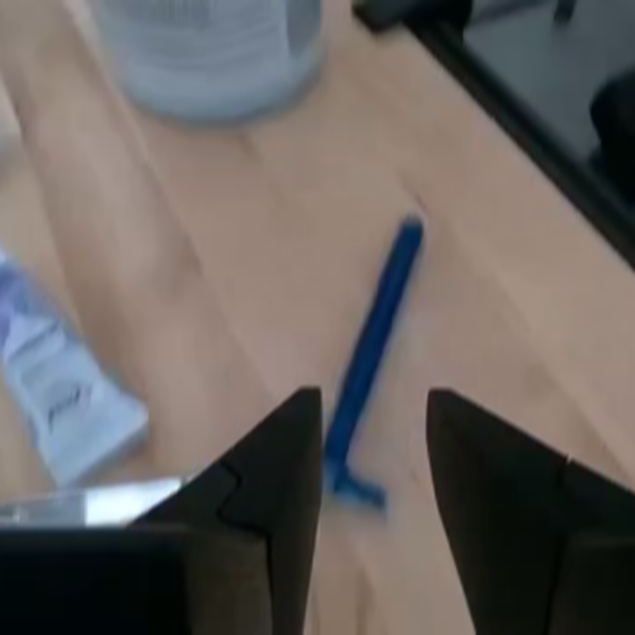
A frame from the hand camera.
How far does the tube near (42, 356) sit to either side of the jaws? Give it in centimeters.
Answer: Left by 10.7cm
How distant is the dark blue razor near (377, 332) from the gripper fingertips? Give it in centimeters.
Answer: 10.2cm
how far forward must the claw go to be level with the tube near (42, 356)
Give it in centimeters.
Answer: 8.4cm
